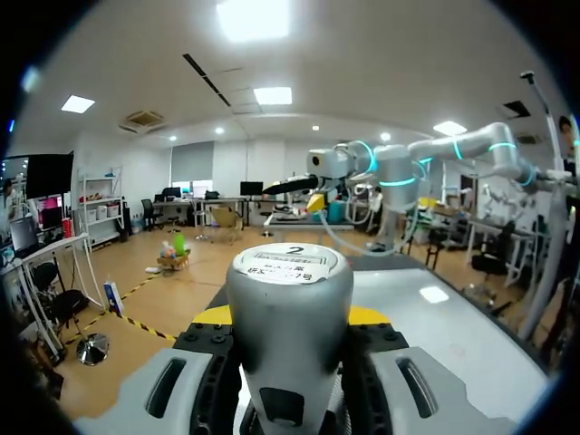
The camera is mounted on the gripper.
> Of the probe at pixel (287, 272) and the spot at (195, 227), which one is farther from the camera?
The spot at (195, 227)
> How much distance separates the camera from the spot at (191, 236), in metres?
3.861 metres
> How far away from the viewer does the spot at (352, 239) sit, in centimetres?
377.3 centimetres
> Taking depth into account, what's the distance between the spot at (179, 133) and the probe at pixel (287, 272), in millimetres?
5306 millimetres
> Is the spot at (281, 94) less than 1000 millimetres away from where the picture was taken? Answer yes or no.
No
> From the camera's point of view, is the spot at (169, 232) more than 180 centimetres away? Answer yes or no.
Yes
